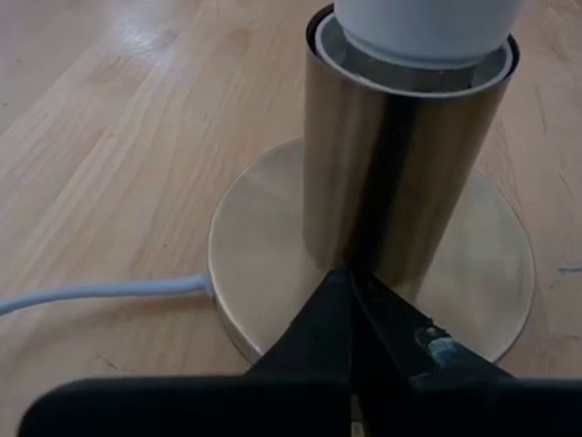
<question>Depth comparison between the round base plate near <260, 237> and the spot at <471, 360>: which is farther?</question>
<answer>The round base plate near <260, 237>.</answer>
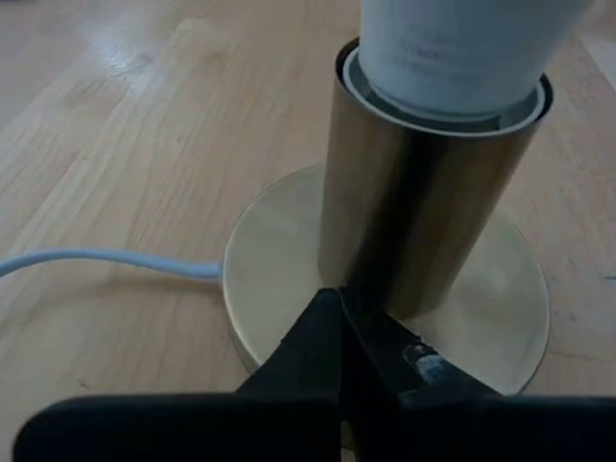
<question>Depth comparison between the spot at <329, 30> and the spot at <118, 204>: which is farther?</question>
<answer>The spot at <329, 30>.</answer>
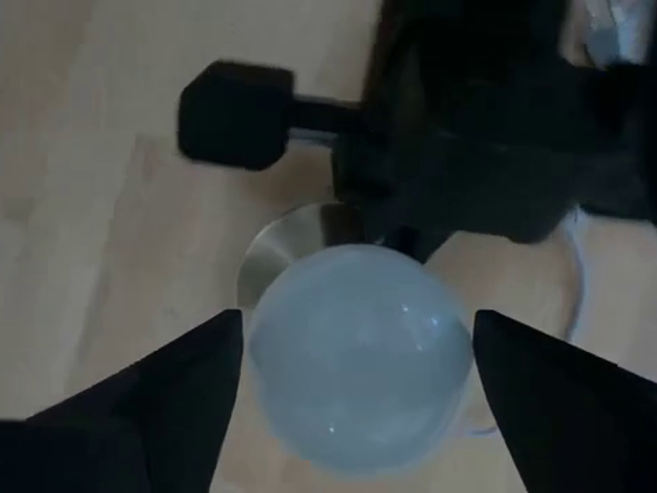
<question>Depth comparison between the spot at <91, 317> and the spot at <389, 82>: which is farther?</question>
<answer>The spot at <91, 317>.</answer>
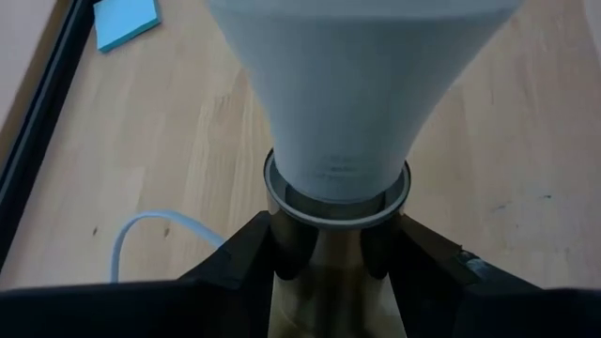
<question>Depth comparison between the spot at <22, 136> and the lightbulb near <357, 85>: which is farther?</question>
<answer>The spot at <22, 136>.</answer>
